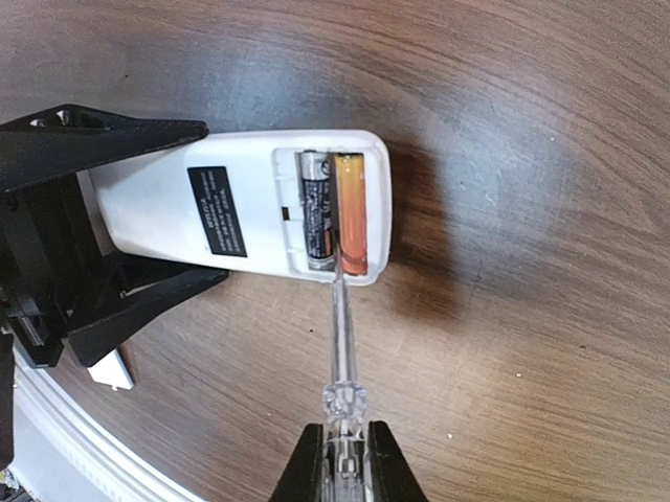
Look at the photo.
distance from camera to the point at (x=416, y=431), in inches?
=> ~5.7 in
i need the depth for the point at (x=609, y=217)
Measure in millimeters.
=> ~107 mm
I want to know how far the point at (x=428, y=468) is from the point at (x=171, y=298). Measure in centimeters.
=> ~14.2 cm
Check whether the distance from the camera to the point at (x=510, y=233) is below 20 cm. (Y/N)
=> Y
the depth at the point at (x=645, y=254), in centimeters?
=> ~10.5 cm
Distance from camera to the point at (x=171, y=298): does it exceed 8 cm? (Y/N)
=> Y
